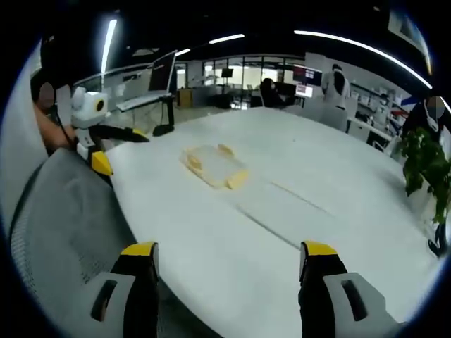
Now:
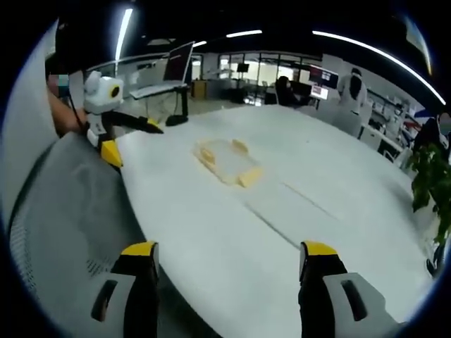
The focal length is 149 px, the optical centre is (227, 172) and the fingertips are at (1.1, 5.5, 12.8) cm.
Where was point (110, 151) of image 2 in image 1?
[100, 162]
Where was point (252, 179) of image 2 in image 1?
[240, 181]
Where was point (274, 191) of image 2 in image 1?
[263, 191]
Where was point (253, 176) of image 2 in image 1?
[241, 178]
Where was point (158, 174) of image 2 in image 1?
[147, 183]
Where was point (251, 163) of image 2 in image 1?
[238, 165]
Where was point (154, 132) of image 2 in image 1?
[141, 141]
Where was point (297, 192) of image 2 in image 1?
[286, 191]
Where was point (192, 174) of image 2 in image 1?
[180, 181]
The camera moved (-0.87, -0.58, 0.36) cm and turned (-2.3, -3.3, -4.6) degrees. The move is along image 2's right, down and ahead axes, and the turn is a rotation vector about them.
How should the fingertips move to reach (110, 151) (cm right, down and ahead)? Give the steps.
In image 1: (100, 162)
Lens distortion: too large to triangulate
Estimated depth ≈ 17.5 cm
Right of the camera ≈ -18.0 cm
Down from the camera ≈ -3.2 cm
Offset = (right, down, depth) − fingertips = (-18.0, -3.2, 17.5) − (1.1, 5.5, 12.8) = (-19.1, -8.7, 4.7) cm
If I closed now, would that point be between the fingertips? no
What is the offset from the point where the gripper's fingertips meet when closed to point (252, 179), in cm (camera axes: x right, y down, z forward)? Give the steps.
In image 1: (240, 181)
Lens distortion: small
Corrected for the turn = (240, 181) rotated by (2.3, 3.3, 4.6) degrees = (248, 176)
Shift in x = 248 − 252 = -4 px, too small to triangulate
Estimated depth ≈ 32.0 cm
Right of the camera = (x − centre x) × depth / focal length = (252 − 227) × 32.0 / 149 = 5.4 cm
Down from the camera = (y − centre y) × depth / focal length = (179 − 172) × 32.0 / 149 = 1.5 cm
Offset = (right, down, depth) − fingertips = (5.4, 1.5, 32.0) − (1.1, 5.5, 12.8) = (4.3, -4.0, 19.2) cm
If I closed now, would that point be between the fingertips? no
